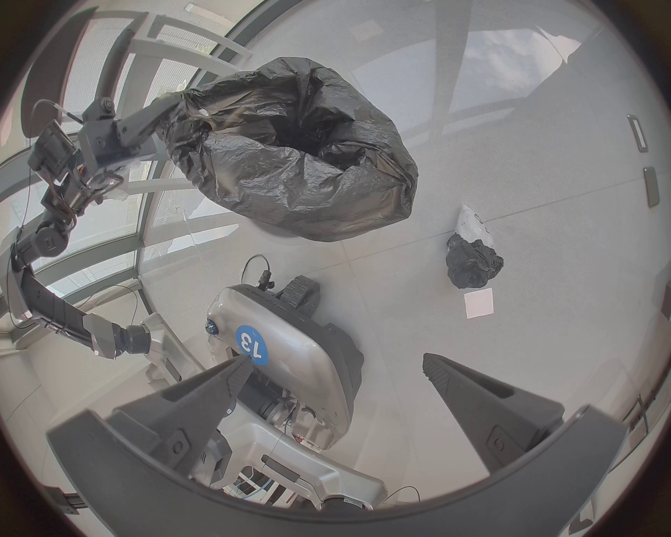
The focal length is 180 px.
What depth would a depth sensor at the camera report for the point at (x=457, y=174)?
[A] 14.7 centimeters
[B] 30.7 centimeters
[B] 30.7 centimeters
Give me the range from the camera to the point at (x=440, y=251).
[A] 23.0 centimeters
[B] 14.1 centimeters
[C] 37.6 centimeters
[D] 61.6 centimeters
[C] 37.6 centimeters
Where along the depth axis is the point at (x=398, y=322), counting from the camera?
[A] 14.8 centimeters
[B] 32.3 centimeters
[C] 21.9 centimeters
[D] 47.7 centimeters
[D] 47.7 centimeters
